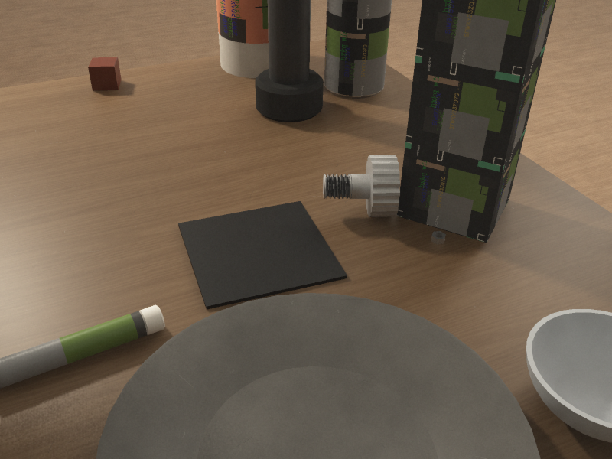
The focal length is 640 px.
Which one's nearer, the block @ (105, 73) or the nut @ (438, 237)?
The nut.
Which one's nearer, the tile @ (258, 254) or the surface at (320, 41)?
The tile @ (258, 254).
Which one's nearer, the bolt @ (369, 186) or the surface at (247, 10)?
The bolt @ (369, 186).
Which one's nearer, the surface at (393, 364) or the surface at (160, 185)?
The surface at (393, 364).
Which one's nearer, the surface at (183, 128) or the surface at (228, 232)?
The surface at (228, 232).
Compute the norm of the vector from the surface at (320, 41) to the tile @ (258, 254). (Unit: cm)
About 45.5cm.
How far does the surface at (528, 289) lie from the point of view of this shot? (Unit: cm)
About 43.9cm.
Kindly provide the distance between the nut @ (438, 237) and the bolt @ (369, 186). (Unit: cm)
About 6.4cm.
